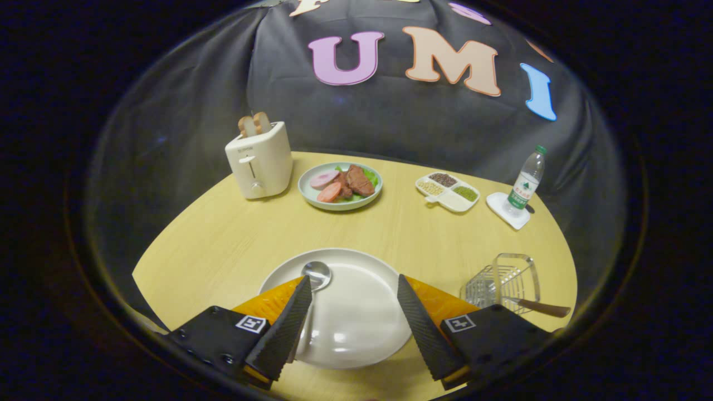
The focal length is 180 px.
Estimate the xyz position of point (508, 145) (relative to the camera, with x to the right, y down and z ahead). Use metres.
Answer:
(0.554, -0.267, 0.476)

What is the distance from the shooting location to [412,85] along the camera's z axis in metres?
0.474

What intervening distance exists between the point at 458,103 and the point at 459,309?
0.677 m

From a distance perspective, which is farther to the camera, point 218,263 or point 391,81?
point 391,81

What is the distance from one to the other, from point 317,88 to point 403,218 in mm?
645

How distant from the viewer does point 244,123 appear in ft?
1.166

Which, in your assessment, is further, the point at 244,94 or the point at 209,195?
the point at 244,94

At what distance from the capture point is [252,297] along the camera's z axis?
8.43 inches

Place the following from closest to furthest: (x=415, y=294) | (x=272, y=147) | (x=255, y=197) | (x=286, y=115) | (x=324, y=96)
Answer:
(x=415, y=294), (x=272, y=147), (x=255, y=197), (x=324, y=96), (x=286, y=115)

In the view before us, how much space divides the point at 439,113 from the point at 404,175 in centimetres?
29.9

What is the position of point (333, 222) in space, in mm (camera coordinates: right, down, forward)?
(-54, 34, 367)

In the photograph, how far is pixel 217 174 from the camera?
712 mm

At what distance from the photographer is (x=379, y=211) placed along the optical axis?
1.311 ft

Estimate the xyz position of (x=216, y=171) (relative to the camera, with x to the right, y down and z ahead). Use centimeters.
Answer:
(-73.2, -21.3, 70.3)

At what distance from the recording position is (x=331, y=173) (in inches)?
19.47

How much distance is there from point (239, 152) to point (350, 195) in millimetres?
285

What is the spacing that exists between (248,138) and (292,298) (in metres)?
0.417

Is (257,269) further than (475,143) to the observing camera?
No

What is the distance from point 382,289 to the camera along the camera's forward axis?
0.233m

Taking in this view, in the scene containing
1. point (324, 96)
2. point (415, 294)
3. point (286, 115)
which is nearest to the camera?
point (415, 294)

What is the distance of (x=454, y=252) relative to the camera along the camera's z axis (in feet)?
0.981

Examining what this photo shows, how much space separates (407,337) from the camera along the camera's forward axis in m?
0.157

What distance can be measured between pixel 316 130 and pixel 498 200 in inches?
28.76
